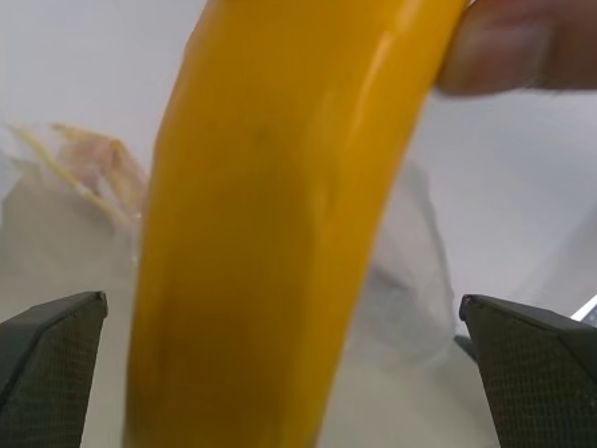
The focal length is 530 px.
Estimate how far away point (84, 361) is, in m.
0.089
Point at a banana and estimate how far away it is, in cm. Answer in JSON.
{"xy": [276, 268], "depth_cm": 6.6}
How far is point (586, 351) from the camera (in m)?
0.072
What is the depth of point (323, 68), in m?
0.063
